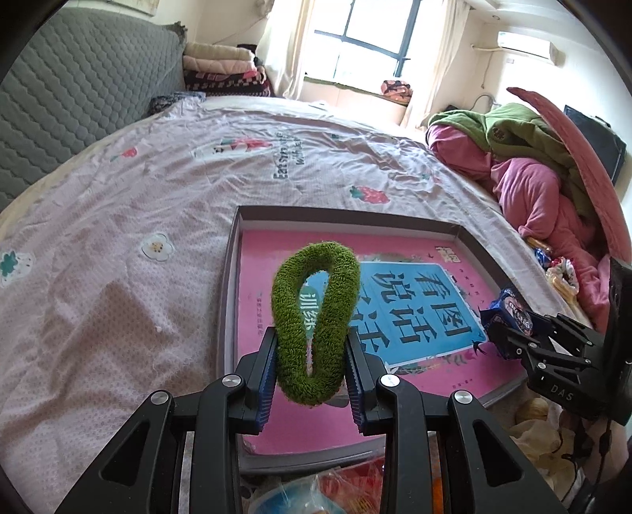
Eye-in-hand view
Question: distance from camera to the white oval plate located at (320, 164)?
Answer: no white oval plate in this image

Question: Locate a pink printed bedsheet with one point.
Answer: (158, 190)

Question: The packet located at (510, 312) from pixel (272, 136), distance?
Answer: 55.5 cm

Question: How far does pixel (474, 114) lie from the point of view of this shot?
Answer: 69.8 cm

Question: Depth to pixel (310, 265), please.
Answer: 13.6 cm

Question: Of the shallow grey box located at (233, 253) and pixel (283, 378), which lies nearer to the camera?
Answer: pixel (283, 378)

